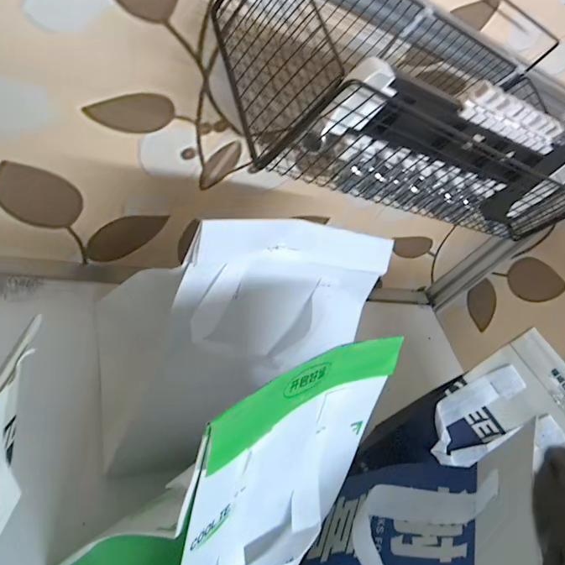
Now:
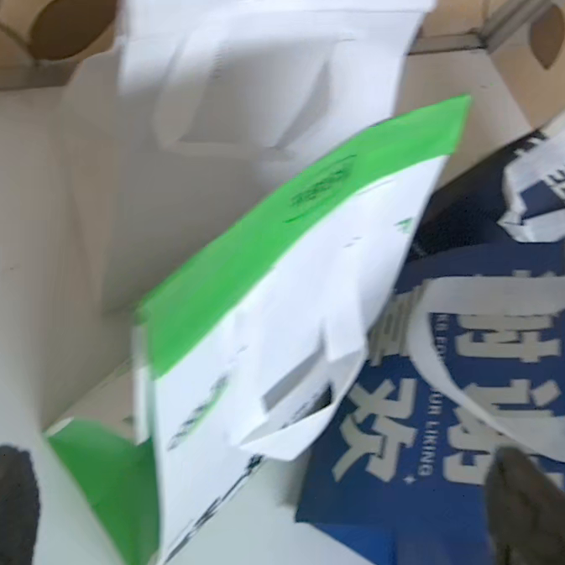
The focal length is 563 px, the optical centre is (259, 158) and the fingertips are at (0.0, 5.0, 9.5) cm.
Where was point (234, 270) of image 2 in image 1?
[254, 420]
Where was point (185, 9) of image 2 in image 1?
[227, 251]
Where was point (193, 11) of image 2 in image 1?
[232, 252]
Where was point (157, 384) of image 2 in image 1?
[201, 482]
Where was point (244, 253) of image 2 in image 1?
[260, 411]
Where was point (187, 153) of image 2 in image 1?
[207, 349]
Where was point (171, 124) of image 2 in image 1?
[202, 326]
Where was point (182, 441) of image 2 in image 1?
[197, 548]
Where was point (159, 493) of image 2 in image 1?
out of view
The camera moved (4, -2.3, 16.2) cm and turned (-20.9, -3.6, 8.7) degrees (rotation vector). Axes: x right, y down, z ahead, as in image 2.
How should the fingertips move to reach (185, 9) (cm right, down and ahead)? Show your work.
In image 1: (227, 251)
Lens distortion: small
With the camera's turn undone = (227, 251) rotated by (20.9, 3.6, -8.7) degrees = (261, 45)
Shift in x = 261 - 185 = 76 px
Pixels from centre = 261 - 259 = 2 px
Depth = (focal length × move right - pixels from centre × move ahead) / shift = (563 × 4 - 2 × 16.2) / 76 = (2252 - 32.4) / 76 = 2219.6 / 76 = 29.2 cm
Right of the camera ≈ -3.8 cm
Down from the camera ≈ -7.2 cm
From the fingertips = (right, down, depth) - fingertips = (-3.8, -7.2, 29.2) - (0.0, 5.0, 9.5) = (-3.8, -12.2, 19.7) cm
Between the fingers? no
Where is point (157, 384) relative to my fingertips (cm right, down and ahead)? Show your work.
In image 1: (201, 482)
Lens distortion: small, but non-square pixels can throw off triangulation
Estimated depth ≈ 19.0 cm
Right of the camera ≈ -3.4 cm
Down from the camera ≈ 7.1 cm
From the fingertips = (right, down, depth) - fingertips = (-3.4, 7.1, 19.0) - (0.0, 5.0, 9.5) = (-3.4, 2.1, 9.5) cm
Between the fingers? no
